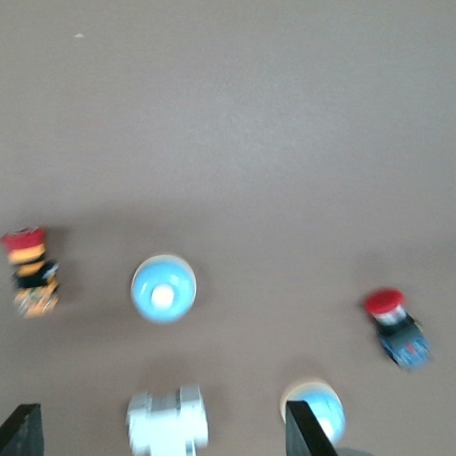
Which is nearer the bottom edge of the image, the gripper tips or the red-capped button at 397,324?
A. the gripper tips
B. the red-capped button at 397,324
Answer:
A
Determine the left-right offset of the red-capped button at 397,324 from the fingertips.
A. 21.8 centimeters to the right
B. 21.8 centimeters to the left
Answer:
A
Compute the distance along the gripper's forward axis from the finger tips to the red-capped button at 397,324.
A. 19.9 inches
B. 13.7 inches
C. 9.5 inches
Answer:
C
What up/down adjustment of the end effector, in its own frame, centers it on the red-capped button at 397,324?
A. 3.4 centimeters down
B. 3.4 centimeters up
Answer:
A
